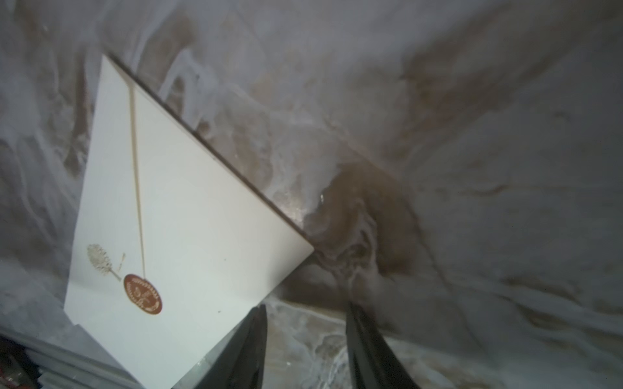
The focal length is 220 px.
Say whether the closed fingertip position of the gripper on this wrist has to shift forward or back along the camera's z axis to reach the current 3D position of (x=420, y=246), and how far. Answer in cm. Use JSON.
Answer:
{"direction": "back", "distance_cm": 2.0}

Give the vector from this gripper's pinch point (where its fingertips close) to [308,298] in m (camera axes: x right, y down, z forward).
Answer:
(0.000, -0.007, 0.003)

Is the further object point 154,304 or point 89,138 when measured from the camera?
point 154,304

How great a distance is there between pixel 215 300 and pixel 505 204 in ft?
0.430

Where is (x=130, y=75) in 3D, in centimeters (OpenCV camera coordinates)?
(-7.1, -4.4, 8.7)

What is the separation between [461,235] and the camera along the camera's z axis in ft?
0.229

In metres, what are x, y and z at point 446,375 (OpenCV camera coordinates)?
(0.058, 0.070, 0.090)

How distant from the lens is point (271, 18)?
2.59 inches

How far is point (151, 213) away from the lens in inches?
4.38

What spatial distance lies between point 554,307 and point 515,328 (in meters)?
0.013

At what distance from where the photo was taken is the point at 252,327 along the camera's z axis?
0.079 meters

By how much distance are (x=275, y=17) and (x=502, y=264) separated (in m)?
0.100

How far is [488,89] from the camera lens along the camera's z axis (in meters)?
0.056

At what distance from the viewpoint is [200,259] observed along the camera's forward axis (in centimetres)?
11.1

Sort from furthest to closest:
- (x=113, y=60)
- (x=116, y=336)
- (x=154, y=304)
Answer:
(x=116, y=336) → (x=154, y=304) → (x=113, y=60)

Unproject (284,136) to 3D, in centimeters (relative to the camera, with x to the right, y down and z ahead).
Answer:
(-0.8, -1.8, 7.6)

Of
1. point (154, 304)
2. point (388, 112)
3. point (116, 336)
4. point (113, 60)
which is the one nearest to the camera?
point (388, 112)

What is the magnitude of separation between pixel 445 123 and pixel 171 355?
21.0cm

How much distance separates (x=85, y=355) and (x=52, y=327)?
0.041 m

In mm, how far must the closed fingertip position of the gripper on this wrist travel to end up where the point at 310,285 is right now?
13

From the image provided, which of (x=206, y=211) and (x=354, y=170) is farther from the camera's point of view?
(x=206, y=211)

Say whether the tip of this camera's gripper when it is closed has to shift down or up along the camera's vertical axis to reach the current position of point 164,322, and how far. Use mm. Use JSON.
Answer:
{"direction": "down", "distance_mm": 29}

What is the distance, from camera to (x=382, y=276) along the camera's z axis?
0.083m

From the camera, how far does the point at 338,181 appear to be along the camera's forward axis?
0.076 metres

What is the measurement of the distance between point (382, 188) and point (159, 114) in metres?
0.092

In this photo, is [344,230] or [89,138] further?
[89,138]

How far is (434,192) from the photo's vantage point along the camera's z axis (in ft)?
0.223
